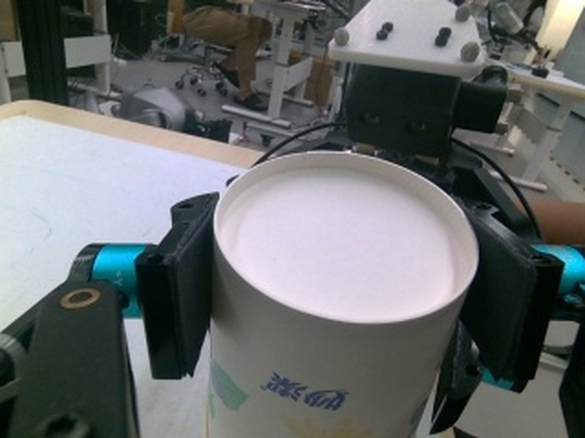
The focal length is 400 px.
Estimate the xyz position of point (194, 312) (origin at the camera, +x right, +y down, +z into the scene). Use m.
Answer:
(-0.020, 0.019, 0.082)

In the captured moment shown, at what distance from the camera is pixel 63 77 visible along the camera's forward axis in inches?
48.04

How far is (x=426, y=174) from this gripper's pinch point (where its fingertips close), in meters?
0.074

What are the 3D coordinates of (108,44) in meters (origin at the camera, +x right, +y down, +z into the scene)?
(-1.111, -1.056, 2.392)

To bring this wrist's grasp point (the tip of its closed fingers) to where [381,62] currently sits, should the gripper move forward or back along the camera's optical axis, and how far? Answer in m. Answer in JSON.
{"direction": "forward", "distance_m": 0.027}

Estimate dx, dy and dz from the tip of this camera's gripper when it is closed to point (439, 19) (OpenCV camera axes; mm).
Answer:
(44, -81, 32)

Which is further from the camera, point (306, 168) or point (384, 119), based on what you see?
point (384, 119)

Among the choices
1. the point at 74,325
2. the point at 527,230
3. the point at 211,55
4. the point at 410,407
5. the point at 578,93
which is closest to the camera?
the point at 74,325

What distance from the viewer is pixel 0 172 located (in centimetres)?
38.4

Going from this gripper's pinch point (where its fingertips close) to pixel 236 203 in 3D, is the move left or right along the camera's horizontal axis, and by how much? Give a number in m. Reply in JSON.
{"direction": "left", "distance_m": 0.023}

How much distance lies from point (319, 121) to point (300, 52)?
644mm

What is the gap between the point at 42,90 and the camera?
1194mm

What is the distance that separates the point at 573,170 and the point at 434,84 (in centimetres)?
372.5

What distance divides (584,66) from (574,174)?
234.9 cm

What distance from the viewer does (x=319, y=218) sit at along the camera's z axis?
0.296 ft

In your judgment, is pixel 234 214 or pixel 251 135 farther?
pixel 251 135

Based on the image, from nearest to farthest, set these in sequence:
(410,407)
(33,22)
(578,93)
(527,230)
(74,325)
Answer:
(74,325), (410,407), (527,230), (33,22), (578,93)

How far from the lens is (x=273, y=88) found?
8.484 feet

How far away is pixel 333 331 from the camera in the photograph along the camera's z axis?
0.068 meters

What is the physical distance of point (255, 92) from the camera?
3201mm

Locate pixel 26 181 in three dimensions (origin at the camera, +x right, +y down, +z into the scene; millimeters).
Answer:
(-255, -36, 380)

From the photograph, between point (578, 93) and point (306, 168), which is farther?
point (578, 93)

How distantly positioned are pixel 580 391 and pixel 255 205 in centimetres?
7.1

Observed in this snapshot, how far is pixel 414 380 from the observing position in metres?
0.079

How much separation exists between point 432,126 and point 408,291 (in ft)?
0.306

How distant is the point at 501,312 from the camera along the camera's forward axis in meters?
0.079

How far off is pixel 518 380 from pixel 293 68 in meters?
2.823
